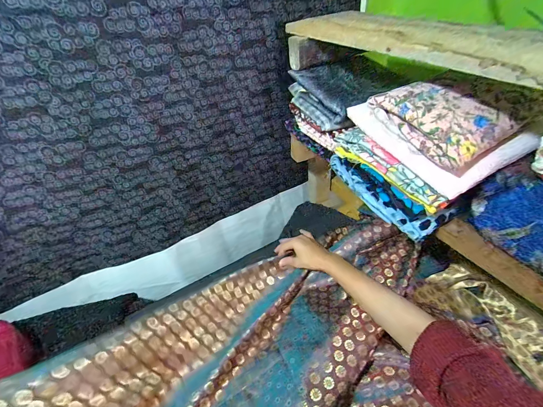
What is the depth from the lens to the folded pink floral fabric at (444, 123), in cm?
38.0
